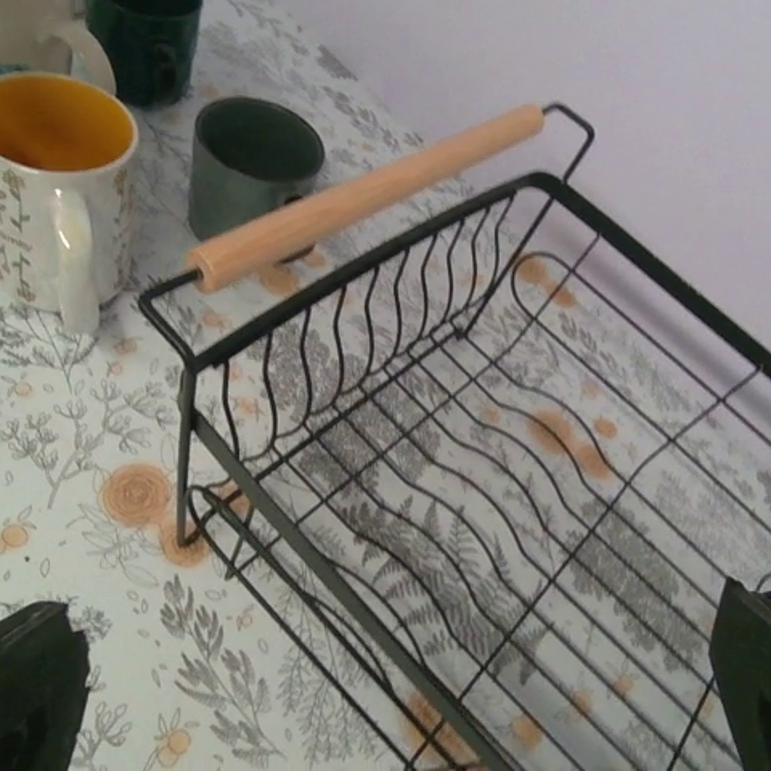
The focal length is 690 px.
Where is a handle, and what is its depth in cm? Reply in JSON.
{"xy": [294, 225], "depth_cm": 28.1}
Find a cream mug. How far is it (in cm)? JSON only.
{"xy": [48, 132], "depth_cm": 41.7}
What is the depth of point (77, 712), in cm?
9.5
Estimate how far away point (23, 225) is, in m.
0.379
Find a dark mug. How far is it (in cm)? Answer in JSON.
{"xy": [257, 145], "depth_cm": 52.3}
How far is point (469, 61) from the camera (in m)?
0.630
